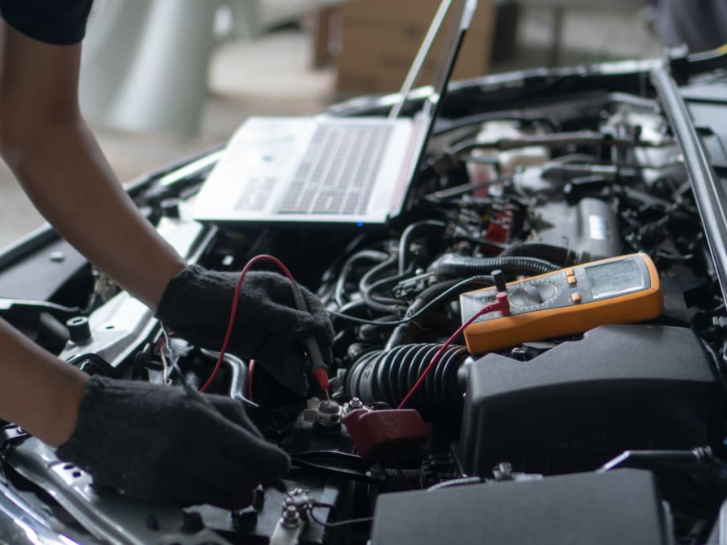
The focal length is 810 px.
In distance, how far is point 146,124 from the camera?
3.49 m

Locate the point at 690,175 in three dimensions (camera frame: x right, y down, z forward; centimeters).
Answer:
(43, -13, 108)

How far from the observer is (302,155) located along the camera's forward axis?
1.50 m

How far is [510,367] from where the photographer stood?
814 millimetres

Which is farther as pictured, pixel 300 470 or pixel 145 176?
pixel 145 176

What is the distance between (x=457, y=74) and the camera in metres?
4.44

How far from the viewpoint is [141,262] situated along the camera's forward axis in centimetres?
102

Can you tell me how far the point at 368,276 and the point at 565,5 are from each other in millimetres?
3758

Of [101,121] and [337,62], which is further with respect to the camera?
[337,62]

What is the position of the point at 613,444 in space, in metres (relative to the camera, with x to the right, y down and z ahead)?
(0.24, 0.17, 0.80)

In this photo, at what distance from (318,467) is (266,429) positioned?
11cm

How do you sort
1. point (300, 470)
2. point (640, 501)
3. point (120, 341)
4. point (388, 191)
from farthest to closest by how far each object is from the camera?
point (388, 191), point (120, 341), point (300, 470), point (640, 501)

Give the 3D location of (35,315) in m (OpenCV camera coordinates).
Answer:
(-0.46, 0.06, 1.14)

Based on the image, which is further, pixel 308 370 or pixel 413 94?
pixel 413 94

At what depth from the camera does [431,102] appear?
160 centimetres

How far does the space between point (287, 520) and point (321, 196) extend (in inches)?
26.5

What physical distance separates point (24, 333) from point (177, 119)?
2.50 meters

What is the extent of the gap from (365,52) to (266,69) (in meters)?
0.85

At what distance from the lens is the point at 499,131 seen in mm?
1766

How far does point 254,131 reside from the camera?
161 cm

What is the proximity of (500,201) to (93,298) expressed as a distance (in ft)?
2.17

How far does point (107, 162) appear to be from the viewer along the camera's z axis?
1103 millimetres

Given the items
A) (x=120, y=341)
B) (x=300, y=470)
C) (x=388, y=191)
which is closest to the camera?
(x=300, y=470)
